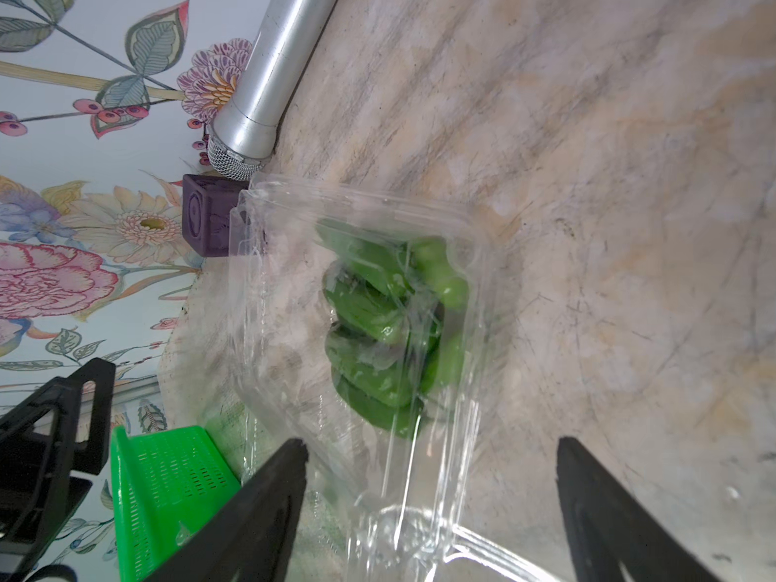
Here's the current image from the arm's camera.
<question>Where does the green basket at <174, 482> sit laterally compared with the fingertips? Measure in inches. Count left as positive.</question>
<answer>+11.5</answer>
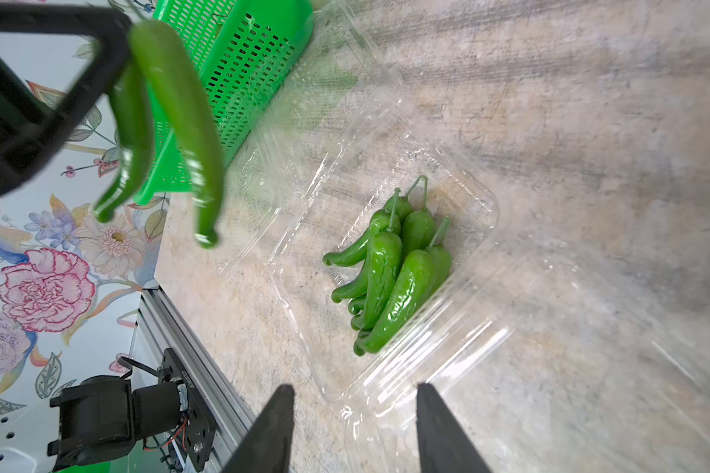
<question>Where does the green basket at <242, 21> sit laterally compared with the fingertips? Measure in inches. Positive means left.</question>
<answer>+4.3</answer>
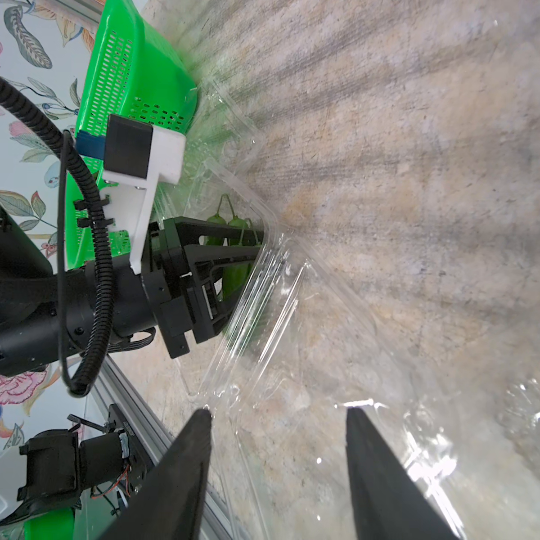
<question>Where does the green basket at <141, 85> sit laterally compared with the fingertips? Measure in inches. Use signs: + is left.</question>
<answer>+6.3</answer>
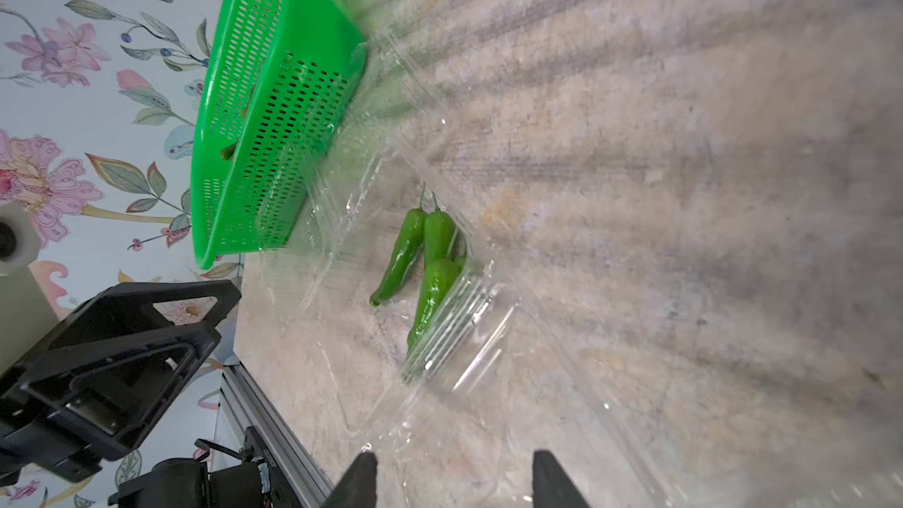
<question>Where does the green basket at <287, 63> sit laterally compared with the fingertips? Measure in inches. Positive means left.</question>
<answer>+6.0</answer>
